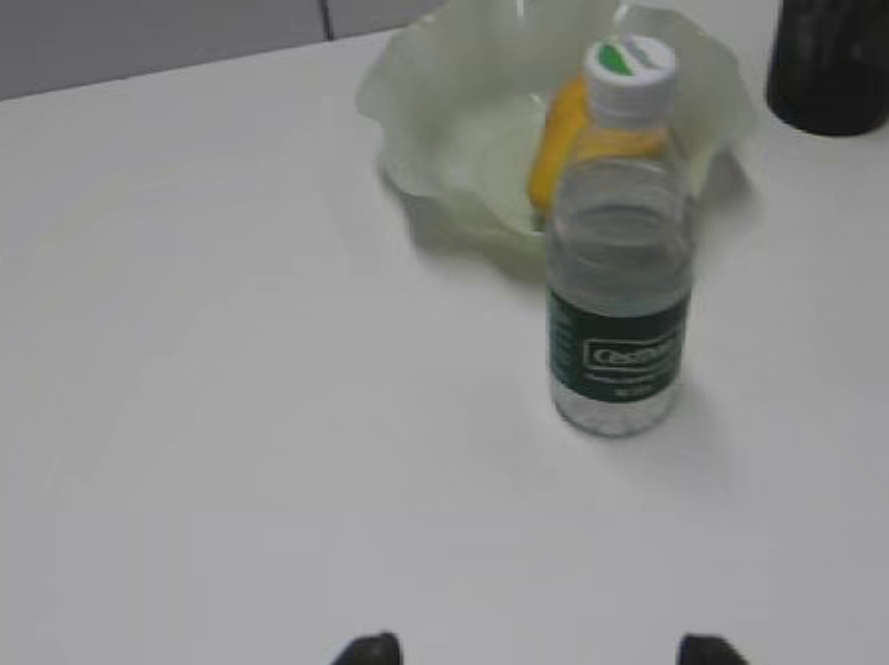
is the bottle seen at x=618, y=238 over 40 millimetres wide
yes
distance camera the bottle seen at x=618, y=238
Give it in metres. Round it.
Around 0.36 metres.
